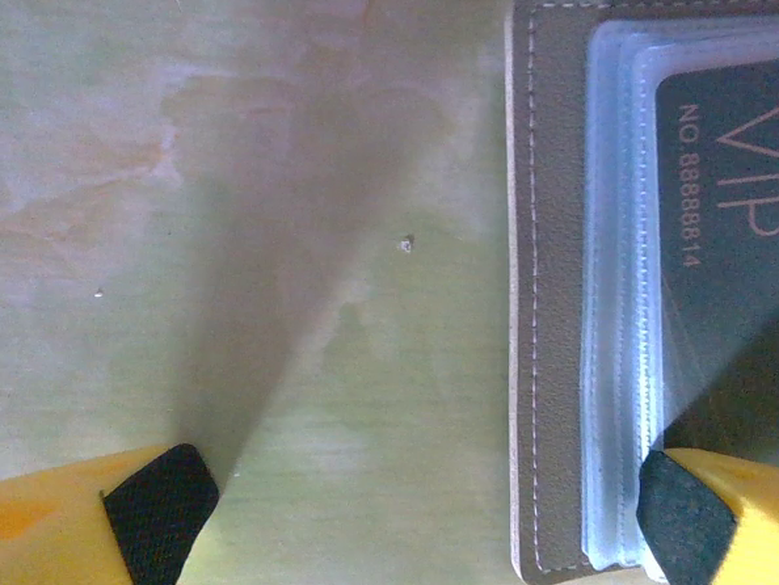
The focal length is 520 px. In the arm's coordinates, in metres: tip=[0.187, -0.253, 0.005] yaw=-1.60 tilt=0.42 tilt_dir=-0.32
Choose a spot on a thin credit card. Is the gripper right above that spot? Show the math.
Thin credit card: pixel (748, 134)
Where the gripper would land: (425, 438)
Gap right in the image ≈ 0.049 m
Gap up in the image ≈ 0.053 m
Image right, in the arm's axes = (cos(yaw), sin(yaw)) = (cos(-1.60), sin(-1.60)) = (-0.029, -1.000)
Image up, in the arm's axes = (-sin(yaw), cos(yaw)) = (1.000, -0.029)
Move = gap right * image right + gap up * image up = 0.049 * (-0.029, -1.000) + 0.053 * (1.000, -0.029) = (0.052, -0.051) m
New position = tip + move = (0.187, -0.253) + (0.052, -0.051) = (0.239, -0.304) m
Length of the move = sqrt(0.052^2 + (-0.051)^2) = 0.073 m
Lined up (within 0.02 m)? 0.073 >= 0.02, so no
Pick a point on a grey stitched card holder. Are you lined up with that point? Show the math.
Grey stitched card holder: pixel (555, 19)
Where the gripper would land: (425, 438)
Gap right in the image ≈ 0.021 m
Gap up in the image ≈ 0.074 m
Image right, in the arm's axes = (cos(yaw), sin(yaw)) = (cos(-1.60), sin(-1.60)) = (-0.029, -1.000)
Image up, in the arm's axes = (-sin(yaw), cos(yaw)) = (1.000, -0.029)
Move = gap right * image right + gap up * image up = 0.021 * (-0.029, -1.000) + 0.074 * (1.000, -0.029) = (0.073, -0.023) m
New position = tip + move = (0.187, -0.253) + (0.073, -0.023) = (0.260, -0.276) m
Length of the move = sqrt(0.073^2 + (-0.023)^2) = 0.077 m
Lined up (within 0.02 m)? 0.077 >= 0.02, so no
